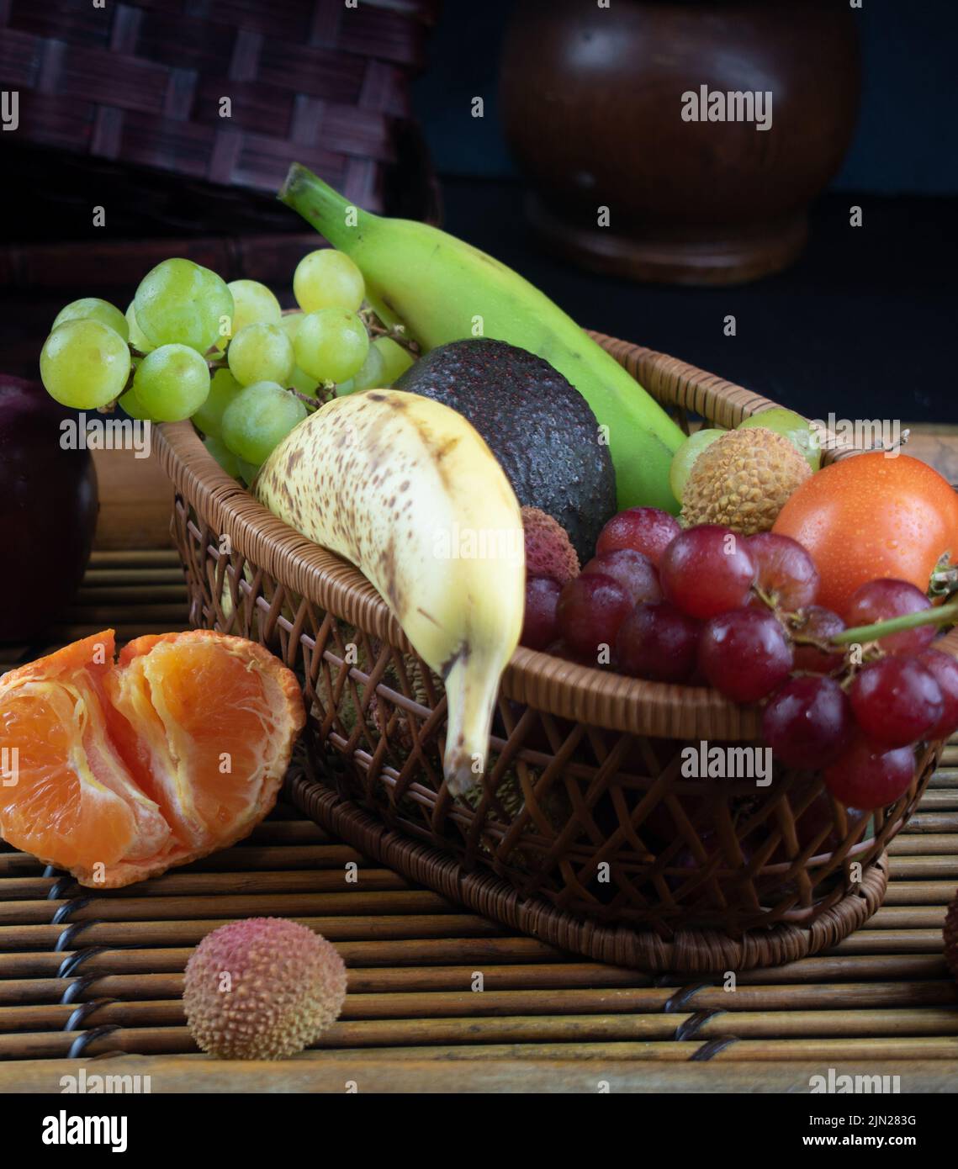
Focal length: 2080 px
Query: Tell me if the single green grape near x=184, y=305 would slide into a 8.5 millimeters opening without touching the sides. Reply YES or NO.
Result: NO
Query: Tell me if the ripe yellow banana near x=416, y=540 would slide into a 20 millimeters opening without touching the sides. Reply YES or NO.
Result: NO
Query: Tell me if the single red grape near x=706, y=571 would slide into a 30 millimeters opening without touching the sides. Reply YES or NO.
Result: YES
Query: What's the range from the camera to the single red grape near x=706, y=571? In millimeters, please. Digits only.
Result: 418
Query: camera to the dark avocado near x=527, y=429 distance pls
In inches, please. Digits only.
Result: 20
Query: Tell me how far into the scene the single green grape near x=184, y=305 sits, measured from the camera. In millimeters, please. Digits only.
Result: 520
